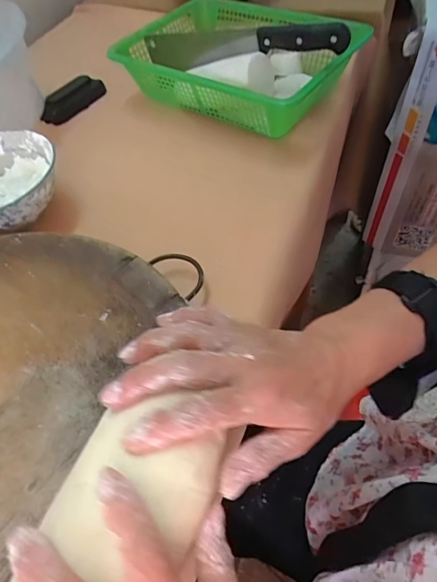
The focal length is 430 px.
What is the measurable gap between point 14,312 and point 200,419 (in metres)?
0.229

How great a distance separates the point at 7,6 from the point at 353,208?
0.745 metres

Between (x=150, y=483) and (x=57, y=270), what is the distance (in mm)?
245

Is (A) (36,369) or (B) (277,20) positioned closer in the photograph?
(A) (36,369)

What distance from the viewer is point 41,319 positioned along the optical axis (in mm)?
359

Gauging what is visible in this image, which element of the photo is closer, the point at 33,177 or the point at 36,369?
the point at 36,369

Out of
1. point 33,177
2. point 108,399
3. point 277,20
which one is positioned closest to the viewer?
point 108,399

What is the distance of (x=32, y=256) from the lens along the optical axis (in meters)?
0.406

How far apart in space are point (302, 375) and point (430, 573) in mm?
133

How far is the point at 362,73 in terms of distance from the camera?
677mm

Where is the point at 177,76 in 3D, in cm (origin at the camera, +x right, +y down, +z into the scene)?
(-5.3, -27.6, 54.8)

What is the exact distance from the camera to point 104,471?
20.0 centimetres

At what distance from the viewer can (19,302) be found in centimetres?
37.4

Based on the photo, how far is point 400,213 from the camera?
0.859m

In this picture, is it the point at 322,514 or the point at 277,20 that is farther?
the point at 277,20

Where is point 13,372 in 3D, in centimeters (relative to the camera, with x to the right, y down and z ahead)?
(-15.9, 6.3, 33.0)

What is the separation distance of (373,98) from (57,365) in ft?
2.340

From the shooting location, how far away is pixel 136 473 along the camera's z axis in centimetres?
20.8

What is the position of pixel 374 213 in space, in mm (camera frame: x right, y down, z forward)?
(334, -167, 911)

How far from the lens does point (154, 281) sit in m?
0.373

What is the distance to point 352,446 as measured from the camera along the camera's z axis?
1.504 ft

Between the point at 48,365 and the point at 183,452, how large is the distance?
0.160m

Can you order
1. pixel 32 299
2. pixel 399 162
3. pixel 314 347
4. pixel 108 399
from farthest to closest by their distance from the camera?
pixel 399 162, pixel 32 299, pixel 314 347, pixel 108 399
